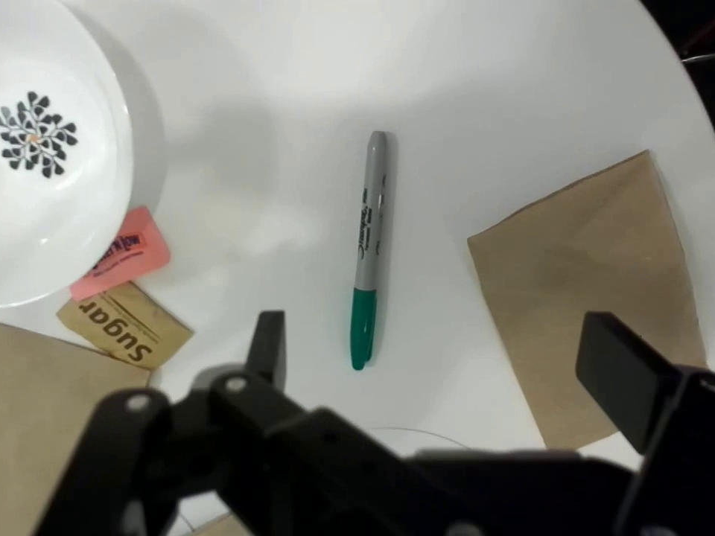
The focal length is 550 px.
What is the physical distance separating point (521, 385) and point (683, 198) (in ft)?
0.455

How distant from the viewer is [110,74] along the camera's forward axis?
221mm

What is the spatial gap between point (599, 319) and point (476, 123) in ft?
0.552

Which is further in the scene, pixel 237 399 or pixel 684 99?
pixel 684 99

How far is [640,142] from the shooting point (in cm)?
30.1

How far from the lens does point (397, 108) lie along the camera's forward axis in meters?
0.292

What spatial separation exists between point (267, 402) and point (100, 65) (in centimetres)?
18.1

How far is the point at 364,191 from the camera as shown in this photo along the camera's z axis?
299mm

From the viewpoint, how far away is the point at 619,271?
0.319 metres

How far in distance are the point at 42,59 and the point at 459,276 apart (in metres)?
0.249

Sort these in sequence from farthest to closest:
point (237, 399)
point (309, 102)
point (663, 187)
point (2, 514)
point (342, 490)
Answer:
point (2, 514)
point (663, 187)
point (309, 102)
point (237, 399)
point (342, 490)

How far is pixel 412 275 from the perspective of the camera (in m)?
0.318

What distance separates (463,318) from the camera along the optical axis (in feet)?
1.074

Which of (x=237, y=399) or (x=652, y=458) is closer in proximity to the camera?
(x=652, y=458)

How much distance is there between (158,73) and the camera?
0.926 ft

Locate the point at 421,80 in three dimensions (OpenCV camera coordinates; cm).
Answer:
(3.3, -9.8, 28.8)

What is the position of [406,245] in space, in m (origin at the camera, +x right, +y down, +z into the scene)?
(0.027, -0.013, 0.313)

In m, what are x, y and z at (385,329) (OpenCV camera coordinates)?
(0.016, 0.037, 0.327)

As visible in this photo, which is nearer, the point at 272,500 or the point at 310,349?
the point at 272,500

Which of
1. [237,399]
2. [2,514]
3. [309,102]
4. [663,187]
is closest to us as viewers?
[237,399]

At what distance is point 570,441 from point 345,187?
217mm

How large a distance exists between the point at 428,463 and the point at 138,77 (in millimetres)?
262

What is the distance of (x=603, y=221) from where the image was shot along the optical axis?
31.0 centimetres
